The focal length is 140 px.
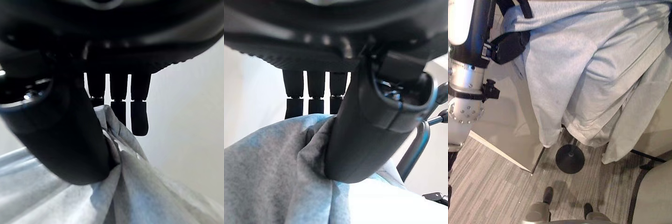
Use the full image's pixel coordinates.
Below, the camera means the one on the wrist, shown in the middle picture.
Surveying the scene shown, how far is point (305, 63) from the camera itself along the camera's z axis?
0.072m

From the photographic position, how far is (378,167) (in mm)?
77

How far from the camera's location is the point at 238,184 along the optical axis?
77 millimetres

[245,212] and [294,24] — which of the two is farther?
[245,212]

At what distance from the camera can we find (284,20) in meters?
0.046

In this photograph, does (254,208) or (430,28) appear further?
(254,208)

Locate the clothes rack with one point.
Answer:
[416, 139]

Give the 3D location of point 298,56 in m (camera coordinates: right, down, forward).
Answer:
(-0.016, -0.024, 0.061)

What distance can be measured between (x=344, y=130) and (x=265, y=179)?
54 mm

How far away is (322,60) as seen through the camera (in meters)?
0.068

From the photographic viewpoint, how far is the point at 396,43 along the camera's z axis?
0.050 metres

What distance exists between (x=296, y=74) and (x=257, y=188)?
7.9 centimetres

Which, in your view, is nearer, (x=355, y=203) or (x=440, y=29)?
(x=440, y=29)

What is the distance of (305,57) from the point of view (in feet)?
0.209

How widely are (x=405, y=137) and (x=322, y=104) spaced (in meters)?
0.094

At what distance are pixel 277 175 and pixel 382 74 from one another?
0.075 meters

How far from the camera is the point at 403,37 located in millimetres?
49

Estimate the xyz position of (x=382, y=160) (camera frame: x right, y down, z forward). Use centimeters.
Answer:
(2.4, 2.5, 7.4)
